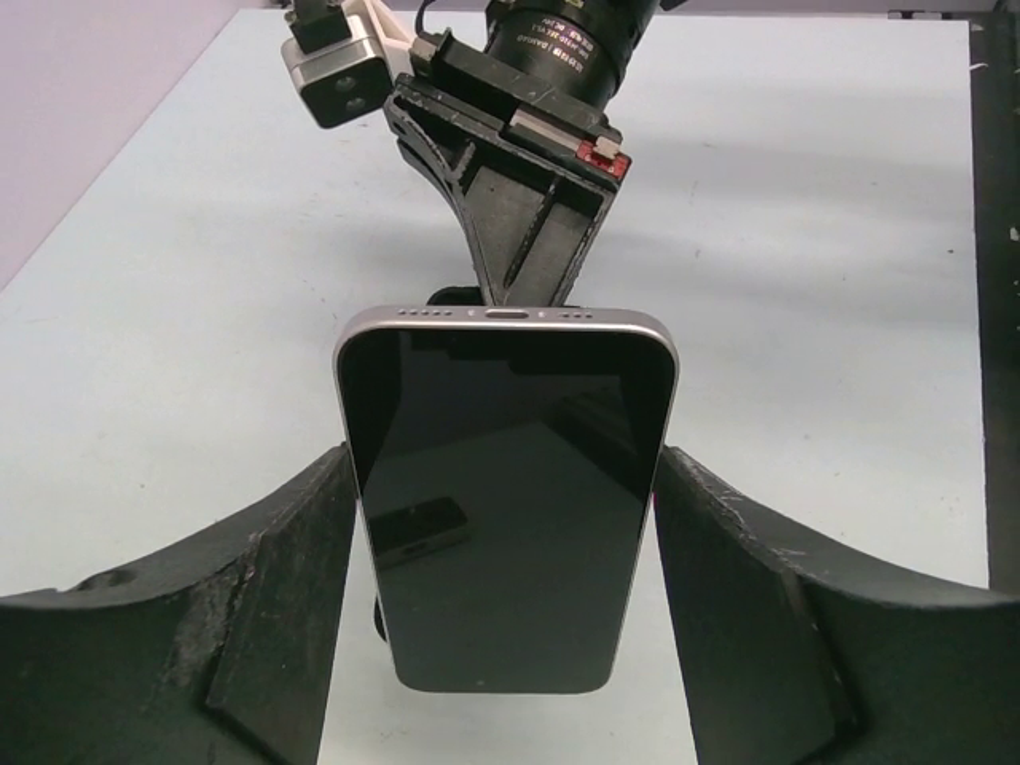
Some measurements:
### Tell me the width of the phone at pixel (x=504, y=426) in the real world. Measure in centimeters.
~6.9 cm

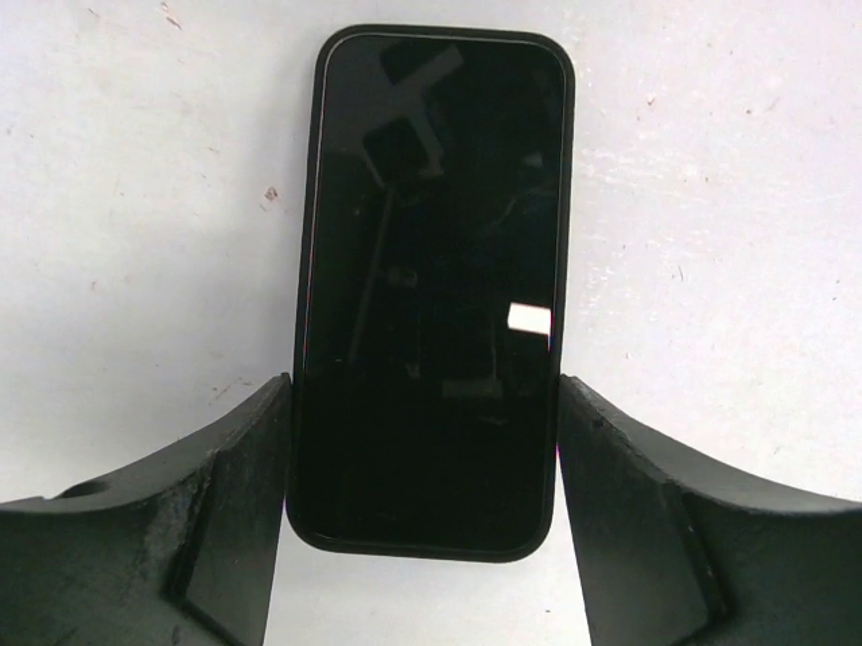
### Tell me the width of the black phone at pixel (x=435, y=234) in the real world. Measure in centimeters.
~8.1 cm

